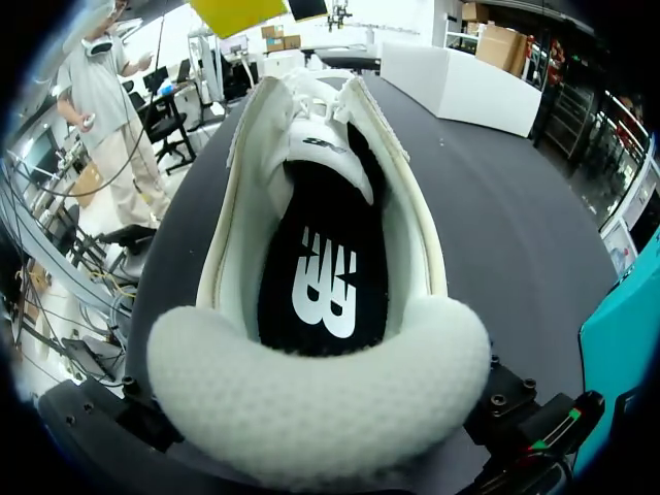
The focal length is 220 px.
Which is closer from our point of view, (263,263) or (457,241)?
(263,263)

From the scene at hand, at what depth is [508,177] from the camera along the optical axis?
0.22m

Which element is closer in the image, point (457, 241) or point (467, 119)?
point (457, 241)

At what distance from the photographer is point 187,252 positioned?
0.520ft

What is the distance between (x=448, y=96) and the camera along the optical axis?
0.933 feet

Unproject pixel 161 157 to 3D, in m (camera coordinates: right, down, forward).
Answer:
(-1.715, -0.864, 1.594)

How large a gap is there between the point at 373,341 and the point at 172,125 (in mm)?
2189

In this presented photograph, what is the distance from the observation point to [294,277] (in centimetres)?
10.1

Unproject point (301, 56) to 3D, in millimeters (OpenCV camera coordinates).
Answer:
(-441, -2839, 2407)

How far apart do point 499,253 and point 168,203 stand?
1.62m

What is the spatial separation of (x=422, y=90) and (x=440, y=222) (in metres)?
0.36

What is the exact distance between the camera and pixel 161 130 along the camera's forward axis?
1.33m

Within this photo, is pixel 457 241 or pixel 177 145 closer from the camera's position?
pixel 457 241

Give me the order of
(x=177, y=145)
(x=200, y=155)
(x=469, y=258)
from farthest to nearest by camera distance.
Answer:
(x=177, y=145), (x=200, y=155), (x=469, y=258)

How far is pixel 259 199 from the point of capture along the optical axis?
0.07 m

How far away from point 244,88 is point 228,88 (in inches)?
8.14

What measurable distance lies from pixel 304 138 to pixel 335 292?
0.220ft

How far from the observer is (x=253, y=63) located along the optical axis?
109.16 inches

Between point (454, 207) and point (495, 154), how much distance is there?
0.20m

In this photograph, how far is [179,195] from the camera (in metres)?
0.21

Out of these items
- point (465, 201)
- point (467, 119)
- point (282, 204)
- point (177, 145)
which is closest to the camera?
point (282, 204)

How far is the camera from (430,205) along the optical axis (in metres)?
0.18

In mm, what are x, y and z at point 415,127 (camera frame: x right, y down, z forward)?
(132, -179, 288)
